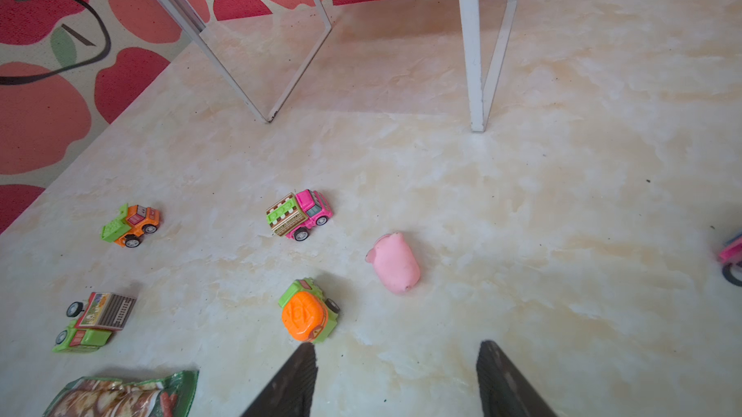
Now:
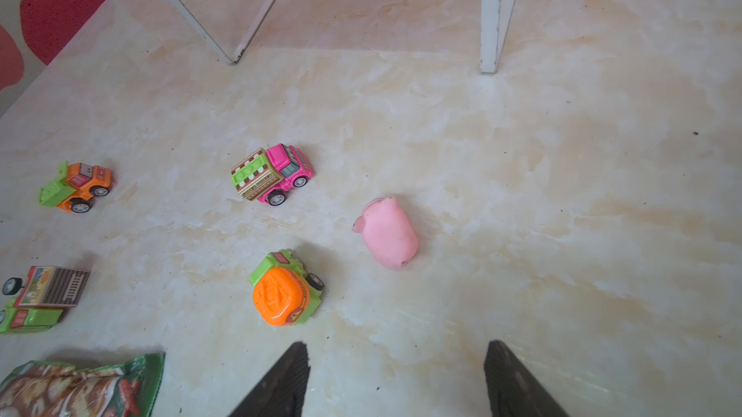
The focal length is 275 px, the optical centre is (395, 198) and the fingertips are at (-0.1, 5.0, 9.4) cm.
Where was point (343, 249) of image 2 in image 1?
[356, 278]
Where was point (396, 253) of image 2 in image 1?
[402, 279]
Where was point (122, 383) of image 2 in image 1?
[163, 396]
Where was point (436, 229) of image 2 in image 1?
[436, 261]
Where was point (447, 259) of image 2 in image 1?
[445, 286]
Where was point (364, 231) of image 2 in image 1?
[375, 261]
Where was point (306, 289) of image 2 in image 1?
[326, 311]
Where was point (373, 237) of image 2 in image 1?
[382, 266]
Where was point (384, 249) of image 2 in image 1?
[391, 277]
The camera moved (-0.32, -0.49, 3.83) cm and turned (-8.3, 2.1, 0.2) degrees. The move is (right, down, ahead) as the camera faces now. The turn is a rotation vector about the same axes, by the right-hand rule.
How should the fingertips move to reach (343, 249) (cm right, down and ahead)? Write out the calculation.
Same point in image 1: (356, 278)
Lens distortion: small, but non-square pixels can throw off triangulation
Estimated depth ~ 19.5 cm
Right of the camera ~ -3.7 cm
Down from the camera ~ 3.4 cm
Offset = (right, down, depth) - fingertips = (-3.7, 3.4, 19.5) - (-0.1, 5.0, 9.4) = (-3.6, -1.6, 10.1) cm
Between the fingers? no
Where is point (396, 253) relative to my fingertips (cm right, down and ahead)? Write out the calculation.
Same point in image 1: (402, 279)
Lens distortion: small, but non-square pixels can throw off triangulation
Estimated depth ~ 15.9 cm
Right of the camera ~ 0.1 cm
Down from the camera ~ 3.0 cm
Offset = (right, down, depth) - fingertips = (0.1, 3.0, 15.9) - (-0.1, 5.0, 9.4) = (0.2, -2.0, 6.5) cm
Between the fingers? no
